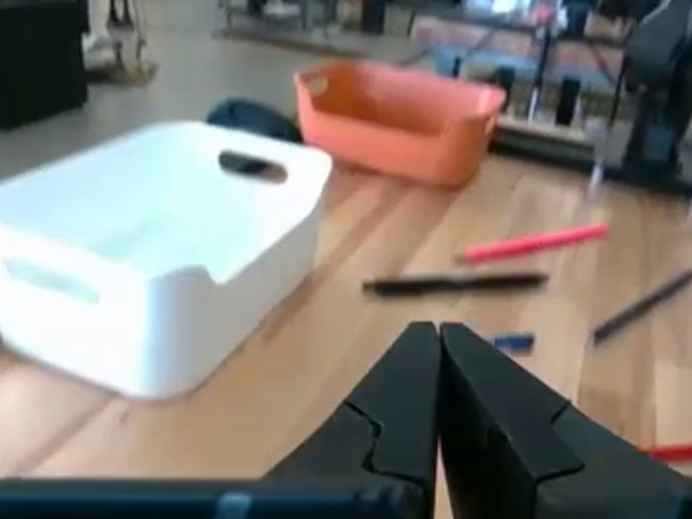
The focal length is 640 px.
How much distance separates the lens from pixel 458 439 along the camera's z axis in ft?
0.278

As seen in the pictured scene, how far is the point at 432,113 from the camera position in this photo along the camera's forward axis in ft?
2.347

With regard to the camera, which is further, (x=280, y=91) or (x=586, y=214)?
(x=280, y=91)

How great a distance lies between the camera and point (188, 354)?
32.9 cm

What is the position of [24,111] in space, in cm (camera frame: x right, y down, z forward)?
(-156.0, -72.2, 319.1)

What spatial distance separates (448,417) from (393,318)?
0.331 metres

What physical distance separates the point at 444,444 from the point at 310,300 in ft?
1.125

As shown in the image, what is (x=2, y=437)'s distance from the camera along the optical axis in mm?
301

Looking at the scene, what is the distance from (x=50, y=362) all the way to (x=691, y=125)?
0.660 meters

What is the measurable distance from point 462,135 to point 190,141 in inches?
10.12

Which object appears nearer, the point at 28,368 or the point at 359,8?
the point at 28,368

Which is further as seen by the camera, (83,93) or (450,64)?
(83,93)

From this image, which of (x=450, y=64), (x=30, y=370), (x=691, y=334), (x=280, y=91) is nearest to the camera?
(x=30, y=370)

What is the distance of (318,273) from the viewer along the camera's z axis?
1.524ft

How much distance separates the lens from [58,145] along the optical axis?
9.881 ft

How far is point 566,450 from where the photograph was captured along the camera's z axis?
0.205 ft

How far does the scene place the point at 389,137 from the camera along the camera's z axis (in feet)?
2.047

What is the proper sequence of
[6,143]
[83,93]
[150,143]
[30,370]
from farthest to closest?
[83,93] → [6,143] → [150,143] → [30,370]

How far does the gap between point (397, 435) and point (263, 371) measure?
300 millimetres

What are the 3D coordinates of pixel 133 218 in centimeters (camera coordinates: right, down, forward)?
(-15.3, -3.0, 47.1)

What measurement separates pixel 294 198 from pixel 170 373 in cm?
17.2

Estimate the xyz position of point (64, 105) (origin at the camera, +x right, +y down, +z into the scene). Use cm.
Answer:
(-146.4, -80.4, 340.6)

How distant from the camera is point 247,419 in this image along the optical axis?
324 mm
